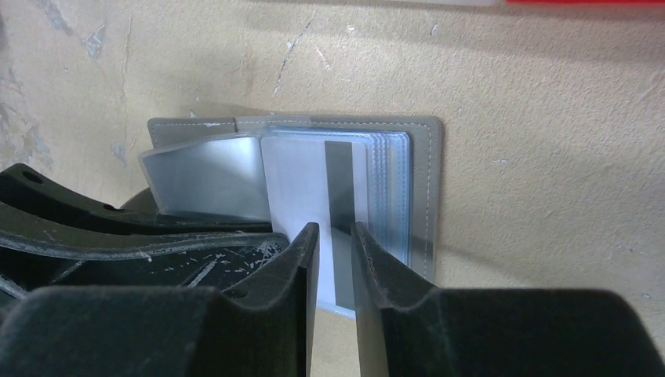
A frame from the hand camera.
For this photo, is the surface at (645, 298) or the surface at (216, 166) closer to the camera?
The surface at (645, 298) is nearer.
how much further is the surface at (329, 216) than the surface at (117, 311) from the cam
Around 12.5 centimeters deeper.
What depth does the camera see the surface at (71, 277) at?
Estimated at 12.5 centimeters.
